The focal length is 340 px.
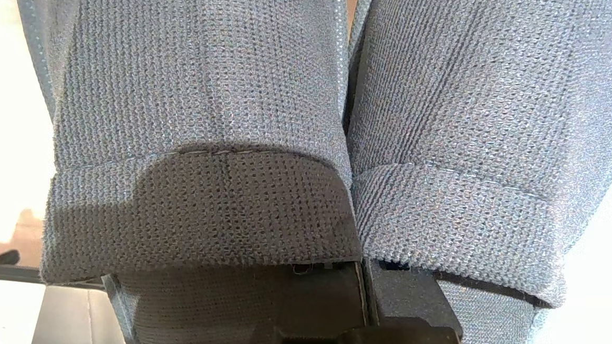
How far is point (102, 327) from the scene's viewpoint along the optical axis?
351mm

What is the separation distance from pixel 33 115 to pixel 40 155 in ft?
0.275

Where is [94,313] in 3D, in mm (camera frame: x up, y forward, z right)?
(-146, 353, -219)

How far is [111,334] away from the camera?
350mm

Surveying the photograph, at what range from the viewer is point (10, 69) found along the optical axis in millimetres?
677

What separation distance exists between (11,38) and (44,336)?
2.094ft

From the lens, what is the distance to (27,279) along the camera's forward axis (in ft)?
1.201

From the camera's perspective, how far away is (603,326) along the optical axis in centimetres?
57.8

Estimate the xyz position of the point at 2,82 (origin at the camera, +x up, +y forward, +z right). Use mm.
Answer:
(174, 672, -587)

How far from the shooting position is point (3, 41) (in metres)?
0.690

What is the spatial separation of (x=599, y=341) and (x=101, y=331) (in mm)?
780

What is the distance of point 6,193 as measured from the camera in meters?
0.625

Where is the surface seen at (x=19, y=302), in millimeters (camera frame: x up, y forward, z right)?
(-135, 353, -294)

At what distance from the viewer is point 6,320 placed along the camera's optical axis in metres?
0.351

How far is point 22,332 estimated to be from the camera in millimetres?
350

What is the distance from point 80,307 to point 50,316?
0.101ft
